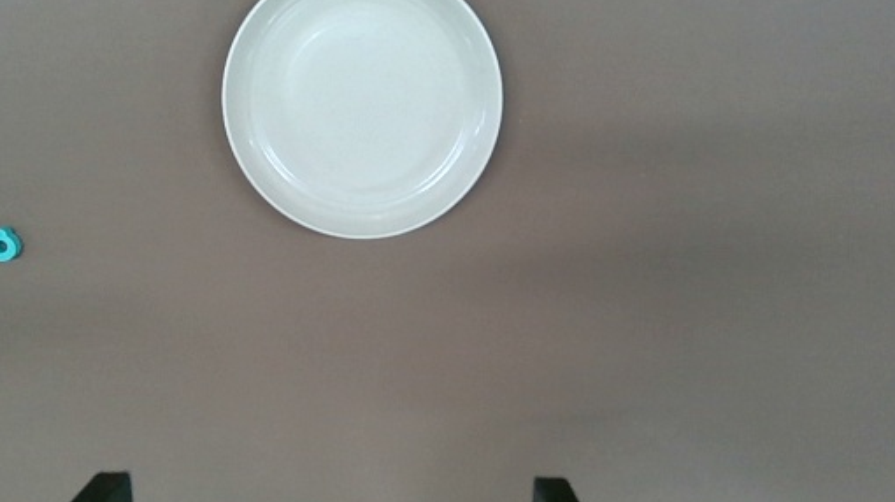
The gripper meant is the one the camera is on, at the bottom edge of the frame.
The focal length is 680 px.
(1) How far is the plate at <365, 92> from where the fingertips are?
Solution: 0.376 m
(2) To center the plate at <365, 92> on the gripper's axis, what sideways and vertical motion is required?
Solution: 0.001 m to the right, 0.132 m up
